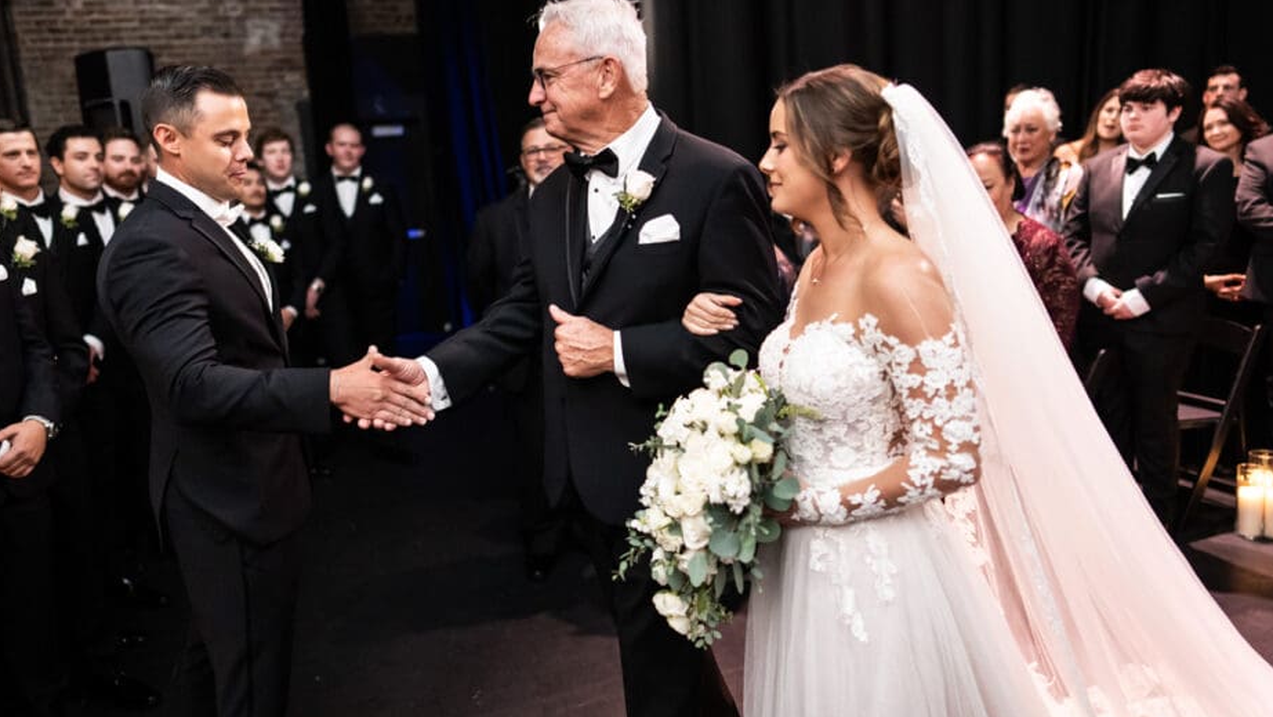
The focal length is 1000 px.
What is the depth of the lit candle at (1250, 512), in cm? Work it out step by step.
Endpoints: (1251, 484), (1249, 540)
Physical span ≈ 22.3 cm
Span in pixels = √((1251 - 1249)² + (540 - 484)²) = 56 px
Distance = focal length · physical span / span in pixels = 1000 · 22.3 / 56 = 398.2 cm
